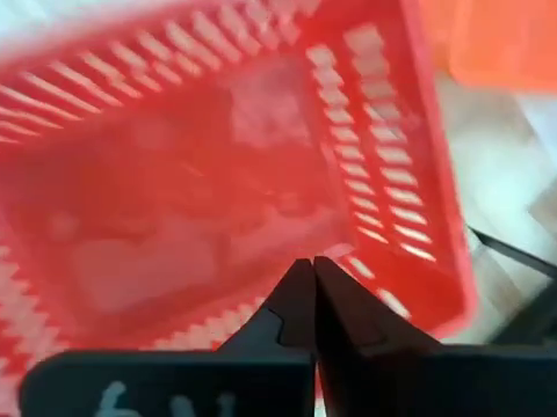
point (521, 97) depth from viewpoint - 0.233 meters
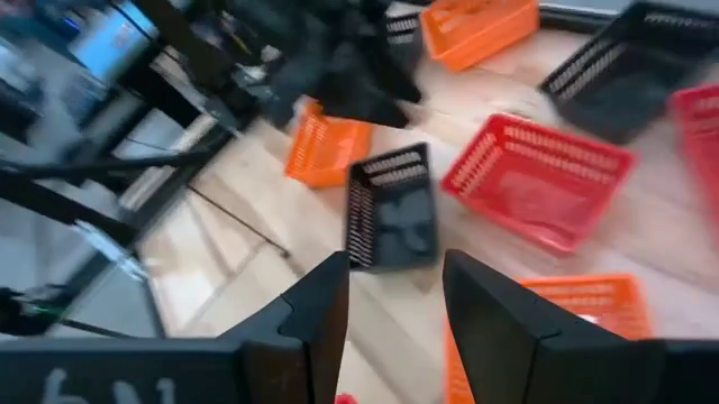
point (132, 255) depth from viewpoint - 0.746 meters
